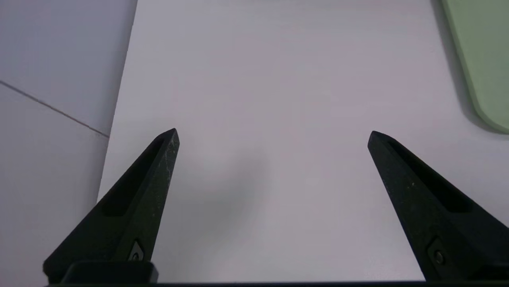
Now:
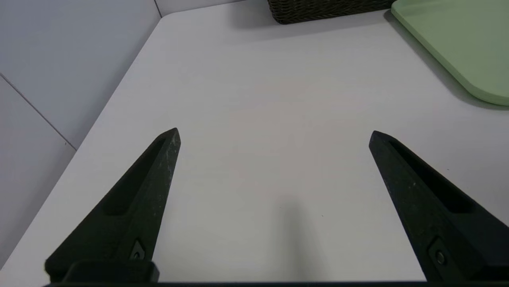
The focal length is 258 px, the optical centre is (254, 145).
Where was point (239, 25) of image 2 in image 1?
out of view
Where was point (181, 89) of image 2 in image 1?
[195, 68]
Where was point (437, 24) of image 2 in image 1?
out of view
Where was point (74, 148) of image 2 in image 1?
[105, 136]
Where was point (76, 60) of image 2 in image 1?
[84, 44]
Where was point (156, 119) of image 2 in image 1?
[177, 108]
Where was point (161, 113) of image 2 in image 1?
[180, 100]
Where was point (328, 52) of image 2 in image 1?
[352, 25]
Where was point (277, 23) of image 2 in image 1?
out of view
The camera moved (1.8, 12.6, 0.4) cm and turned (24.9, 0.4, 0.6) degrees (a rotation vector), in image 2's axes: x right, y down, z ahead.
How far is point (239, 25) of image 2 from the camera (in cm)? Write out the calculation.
Same point in image 1: out of view, so can't triangulate
Depth by eye ≈ 46.4 cm
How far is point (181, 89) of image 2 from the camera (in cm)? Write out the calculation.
Same point in image 1: (195, 68)
Lens distortion: small
Corrected for the turn = (195, 68) rotated by (-24.9, -0.4, -0.6) degrees = (195, 183)
Disparity in y = 183 − 89 = 94 px
Pixels from centre = 183 − 145 = 38 px
Depth = (focal length × move down − pixels from centre × move ahead) / disparity = (258 × 12.6 − 38 × 0.4) / 94 = (3250.8 − 15.2) / 94 = 3235.6 / 94 = 34.4 cm
